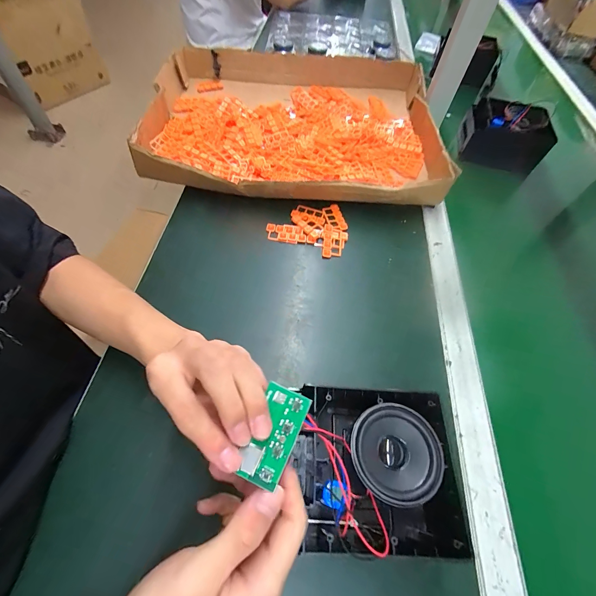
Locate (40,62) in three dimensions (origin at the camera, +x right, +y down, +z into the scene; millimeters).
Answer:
(-1394, -1274, 1639)

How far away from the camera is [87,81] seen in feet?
5.918

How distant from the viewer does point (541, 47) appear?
1.007 metres

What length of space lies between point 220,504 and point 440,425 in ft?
0.633

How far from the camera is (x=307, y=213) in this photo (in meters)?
0.478

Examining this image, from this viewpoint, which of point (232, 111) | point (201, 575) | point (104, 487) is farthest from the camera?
point (232, 111)

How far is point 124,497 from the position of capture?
28.3 centimetres

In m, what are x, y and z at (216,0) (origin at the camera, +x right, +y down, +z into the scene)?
(-0.253, -0.929, 0.946)

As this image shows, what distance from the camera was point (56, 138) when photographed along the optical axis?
1616 mm

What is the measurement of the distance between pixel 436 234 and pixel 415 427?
331 mm

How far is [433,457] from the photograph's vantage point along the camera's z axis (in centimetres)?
25.3

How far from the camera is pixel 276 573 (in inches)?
6.50

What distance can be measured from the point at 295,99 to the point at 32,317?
0.602 m

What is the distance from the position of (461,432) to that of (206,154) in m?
0.530

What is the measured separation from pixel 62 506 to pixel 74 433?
0.201 feet

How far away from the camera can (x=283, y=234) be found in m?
0.455

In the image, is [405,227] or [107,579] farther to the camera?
[405,227]

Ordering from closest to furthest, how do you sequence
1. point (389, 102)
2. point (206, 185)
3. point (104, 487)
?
point (104, 487) < point (206, 185) < point (389, 102)

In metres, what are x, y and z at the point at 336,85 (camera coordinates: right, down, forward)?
(0.085, -0.472, 0.672)

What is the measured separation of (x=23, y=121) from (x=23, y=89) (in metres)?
0.163

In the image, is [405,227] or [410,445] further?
[405,227]

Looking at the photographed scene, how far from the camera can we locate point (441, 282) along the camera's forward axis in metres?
0.429
